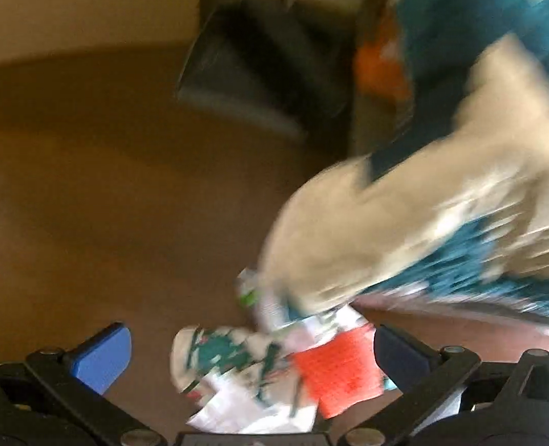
How far away does the spot at pixel column 290, row 13 sit from the point where this was shot?
54.1 cm
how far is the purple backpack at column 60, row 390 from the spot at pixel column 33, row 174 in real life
no purple backpack visible
Find the smooth brown floor and give the pixel.
column 27, row 201
